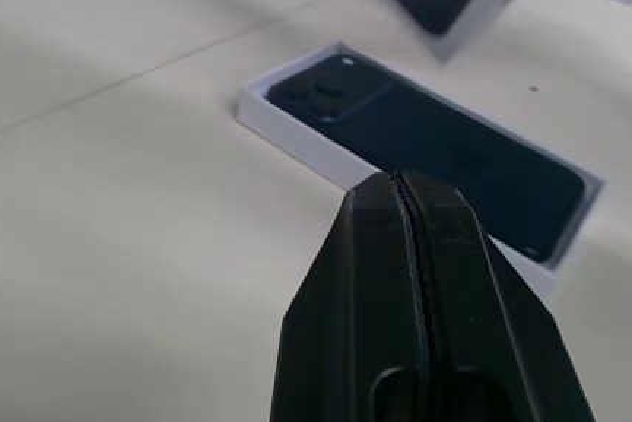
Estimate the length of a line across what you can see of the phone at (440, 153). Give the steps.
Physical size ≈ 15.8 cm
Edges: (294, 75), (577, 226)
Size in the image = √((577 - 294)² + (226 - 75)²) = 321 px
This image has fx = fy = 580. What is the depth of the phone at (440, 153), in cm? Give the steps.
Distance = focal length × physical size / size in the image = 580 × 15.8 / 321 = 28.5 cm
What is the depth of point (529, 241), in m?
0.244
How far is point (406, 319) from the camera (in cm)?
6.0
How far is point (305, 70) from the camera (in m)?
0.317
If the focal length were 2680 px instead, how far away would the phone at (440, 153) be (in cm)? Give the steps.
Distance = focal length × physical size / size in the image = 2680 × 15.8 / 321 = 131.9 cm
